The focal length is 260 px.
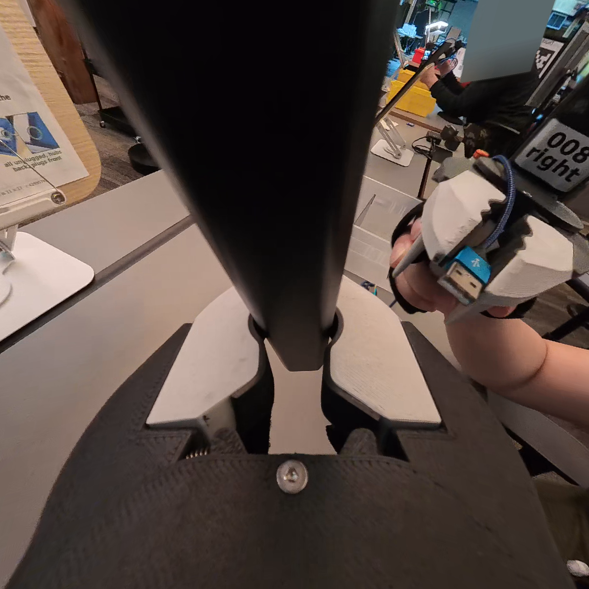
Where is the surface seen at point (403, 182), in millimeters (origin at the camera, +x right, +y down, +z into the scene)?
(398, -409, 949)

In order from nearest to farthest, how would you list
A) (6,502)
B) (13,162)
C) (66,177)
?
(6,502)
(13,162)
(66,177)

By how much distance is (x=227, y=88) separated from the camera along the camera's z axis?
33 mm

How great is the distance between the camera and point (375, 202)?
60.1 cm

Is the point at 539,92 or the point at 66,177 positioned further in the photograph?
the point at 539,92

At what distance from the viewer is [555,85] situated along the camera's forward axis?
4.114 ft

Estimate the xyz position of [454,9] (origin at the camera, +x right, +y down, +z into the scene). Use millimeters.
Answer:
(2425, -4326, 3924)

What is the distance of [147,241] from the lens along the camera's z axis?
1.498 ft

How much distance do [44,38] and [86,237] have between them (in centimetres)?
281.6

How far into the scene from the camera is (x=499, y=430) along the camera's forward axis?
0.197ft

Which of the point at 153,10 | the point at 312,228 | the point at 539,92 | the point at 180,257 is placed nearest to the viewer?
the point at 153,10

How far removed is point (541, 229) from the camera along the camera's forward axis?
0.426 ft

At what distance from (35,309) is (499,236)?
0.478 metres

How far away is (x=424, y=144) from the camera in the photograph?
4.329ft

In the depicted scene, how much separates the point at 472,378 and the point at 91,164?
1.889 ft

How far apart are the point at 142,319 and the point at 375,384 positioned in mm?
369

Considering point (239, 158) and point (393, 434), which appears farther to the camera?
point (393, 434)

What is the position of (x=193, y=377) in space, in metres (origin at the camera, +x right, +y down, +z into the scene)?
(-0.028, 0.023, 0.074)

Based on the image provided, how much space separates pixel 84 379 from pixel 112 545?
1.097 ft

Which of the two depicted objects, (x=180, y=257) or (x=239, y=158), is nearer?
(x=239, y=158)

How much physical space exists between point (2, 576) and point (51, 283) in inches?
11.68

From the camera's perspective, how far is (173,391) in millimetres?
71

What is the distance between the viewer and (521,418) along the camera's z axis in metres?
0.496
